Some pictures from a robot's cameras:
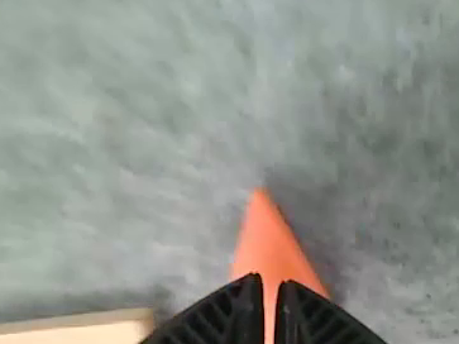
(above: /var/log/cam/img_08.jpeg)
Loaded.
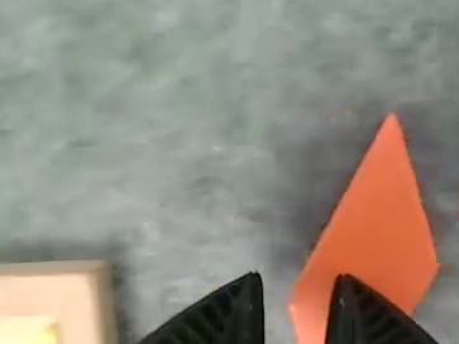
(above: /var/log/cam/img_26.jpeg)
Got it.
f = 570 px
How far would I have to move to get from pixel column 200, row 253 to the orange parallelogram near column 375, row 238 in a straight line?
around 4.1cm

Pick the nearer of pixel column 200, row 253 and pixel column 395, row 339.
pixel column 395, row 339

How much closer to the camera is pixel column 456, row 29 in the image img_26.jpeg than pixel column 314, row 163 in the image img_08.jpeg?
2.7cm

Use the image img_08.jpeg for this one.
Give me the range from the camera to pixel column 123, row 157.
around 15.7cm

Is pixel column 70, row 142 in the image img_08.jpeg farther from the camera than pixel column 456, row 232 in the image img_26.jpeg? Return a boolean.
true

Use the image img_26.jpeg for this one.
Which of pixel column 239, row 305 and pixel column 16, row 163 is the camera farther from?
pixel column 16, row 163

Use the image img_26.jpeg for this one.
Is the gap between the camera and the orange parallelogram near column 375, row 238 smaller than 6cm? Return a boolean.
false

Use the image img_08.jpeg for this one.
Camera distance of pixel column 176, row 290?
around 15.6cm

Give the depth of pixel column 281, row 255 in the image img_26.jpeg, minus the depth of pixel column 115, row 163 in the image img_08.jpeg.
-2.6cm

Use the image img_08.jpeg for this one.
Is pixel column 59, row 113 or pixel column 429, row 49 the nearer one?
pixel column 429, row 49

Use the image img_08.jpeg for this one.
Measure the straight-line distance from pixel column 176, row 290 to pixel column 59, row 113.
around 5.7cm

